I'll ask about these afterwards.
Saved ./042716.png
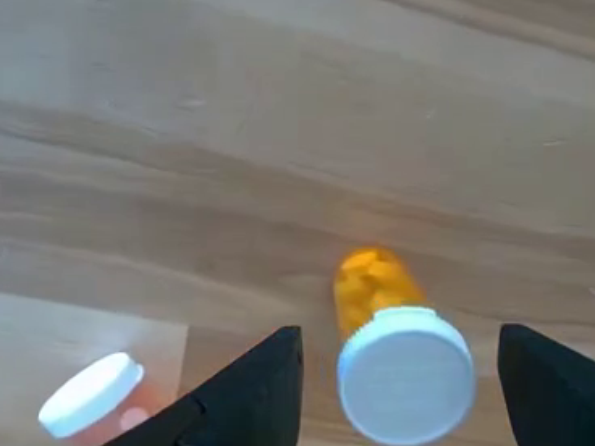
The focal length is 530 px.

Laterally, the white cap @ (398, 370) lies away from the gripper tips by 0.3 centimeters to the left.
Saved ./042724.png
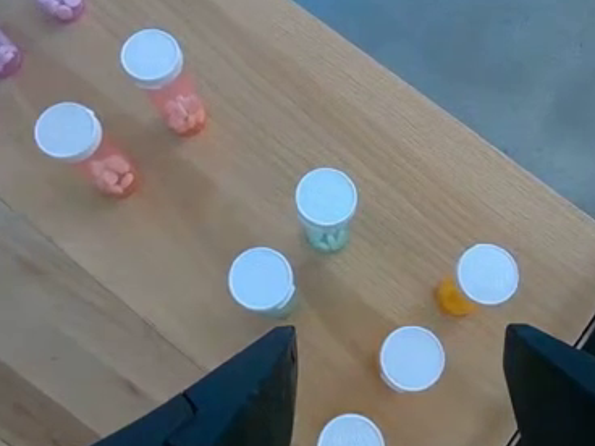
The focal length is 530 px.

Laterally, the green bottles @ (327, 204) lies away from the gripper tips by 2.4 centimeters to the left.
